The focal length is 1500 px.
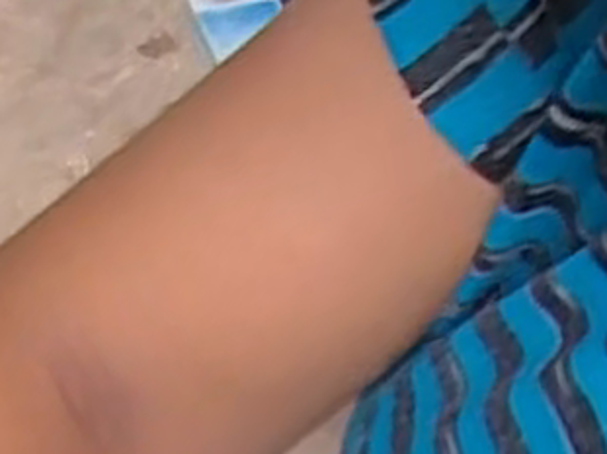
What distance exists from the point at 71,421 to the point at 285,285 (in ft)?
0.189

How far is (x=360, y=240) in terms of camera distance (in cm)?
31.1

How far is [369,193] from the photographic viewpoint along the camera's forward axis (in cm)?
30.5

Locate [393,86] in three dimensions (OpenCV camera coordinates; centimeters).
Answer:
(1.7, -2.7, 30.0)

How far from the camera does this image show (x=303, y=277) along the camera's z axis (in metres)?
0.316

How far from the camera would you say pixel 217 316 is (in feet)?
1.055

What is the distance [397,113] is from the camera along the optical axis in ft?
0.980

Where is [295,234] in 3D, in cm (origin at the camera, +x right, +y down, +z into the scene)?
(-0.2, 0.2, 31.3)

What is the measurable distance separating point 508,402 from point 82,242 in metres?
0.105

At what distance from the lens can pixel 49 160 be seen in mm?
580

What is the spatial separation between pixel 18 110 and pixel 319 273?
1.012 ft

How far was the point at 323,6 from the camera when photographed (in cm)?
32.1

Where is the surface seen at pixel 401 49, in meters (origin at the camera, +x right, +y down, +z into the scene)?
(0.018, -0.034, 0.297)

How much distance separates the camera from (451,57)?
291 mm

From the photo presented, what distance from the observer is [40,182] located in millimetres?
575
